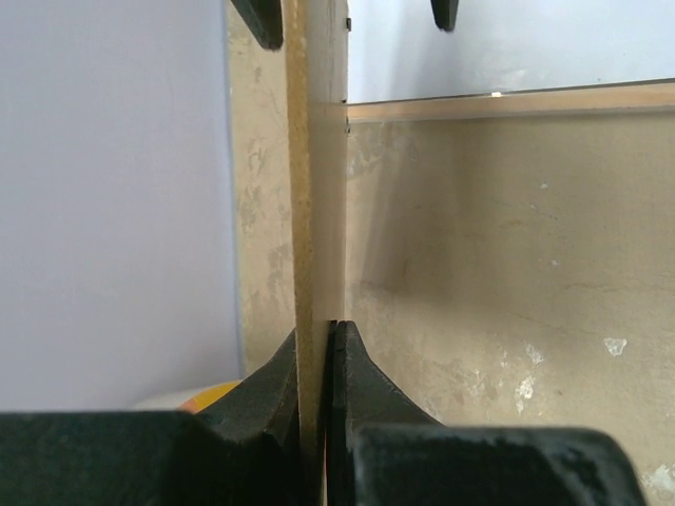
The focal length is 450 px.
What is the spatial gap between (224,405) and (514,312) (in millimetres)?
395

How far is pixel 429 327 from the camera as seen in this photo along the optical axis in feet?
1.61

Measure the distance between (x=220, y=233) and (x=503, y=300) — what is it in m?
0.46

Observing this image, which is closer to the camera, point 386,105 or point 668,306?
point 668,306

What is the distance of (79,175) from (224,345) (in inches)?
12.60

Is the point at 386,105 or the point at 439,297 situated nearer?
the point at 439,297

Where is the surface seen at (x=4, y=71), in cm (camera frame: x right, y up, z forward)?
(-38.1, 20.8, 52.8)

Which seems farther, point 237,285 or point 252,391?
point 237,285

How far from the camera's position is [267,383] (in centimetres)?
9.5

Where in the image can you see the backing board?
(315, 200)

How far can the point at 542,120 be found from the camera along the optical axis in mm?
407

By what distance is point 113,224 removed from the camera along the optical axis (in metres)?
0.61

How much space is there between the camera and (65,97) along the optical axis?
1.882ft

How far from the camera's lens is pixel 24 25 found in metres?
0.54

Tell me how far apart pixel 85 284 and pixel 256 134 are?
12.23 inches

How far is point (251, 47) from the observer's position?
26.88 inches

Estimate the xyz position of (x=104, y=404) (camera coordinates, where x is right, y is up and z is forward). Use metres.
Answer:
(-0.303, -0.197, 0.593)

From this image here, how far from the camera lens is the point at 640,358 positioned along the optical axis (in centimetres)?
35.9
